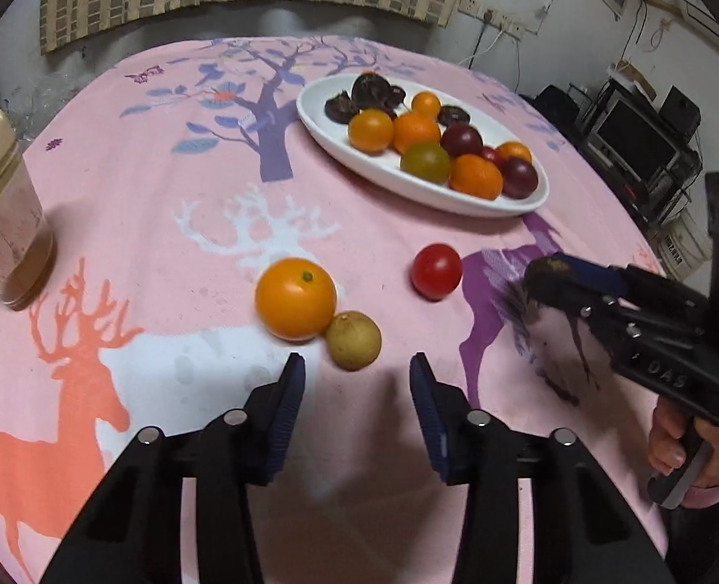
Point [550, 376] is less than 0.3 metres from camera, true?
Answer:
Yes.
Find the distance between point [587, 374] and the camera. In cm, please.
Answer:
Somewhere near 17.0 centimetres.
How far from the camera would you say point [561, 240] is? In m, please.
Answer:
I'd say 0.243 metres.
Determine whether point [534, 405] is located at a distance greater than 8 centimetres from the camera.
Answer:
Yes.
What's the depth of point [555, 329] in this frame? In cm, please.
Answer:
I'd estimate 18.5 centimetres.
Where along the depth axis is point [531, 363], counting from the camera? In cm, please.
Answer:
It's roughly 16.5 centimetres from the lens.
